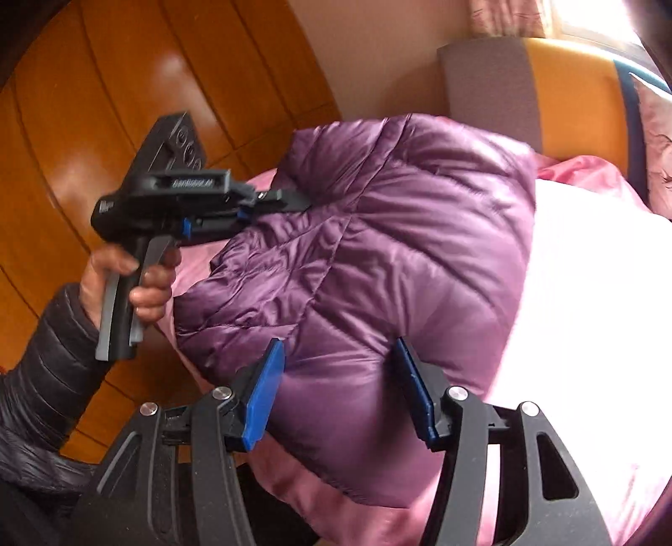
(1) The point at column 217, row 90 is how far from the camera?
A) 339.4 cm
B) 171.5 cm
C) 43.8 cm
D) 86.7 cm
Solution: D
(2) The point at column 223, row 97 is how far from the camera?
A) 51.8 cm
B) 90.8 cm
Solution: B
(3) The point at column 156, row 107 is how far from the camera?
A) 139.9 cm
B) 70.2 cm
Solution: B
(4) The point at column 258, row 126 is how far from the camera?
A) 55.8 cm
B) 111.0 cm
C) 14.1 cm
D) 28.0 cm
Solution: B
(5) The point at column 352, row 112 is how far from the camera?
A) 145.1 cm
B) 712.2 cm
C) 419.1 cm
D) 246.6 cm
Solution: A
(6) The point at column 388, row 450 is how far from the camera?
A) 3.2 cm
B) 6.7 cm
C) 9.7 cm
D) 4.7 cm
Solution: C
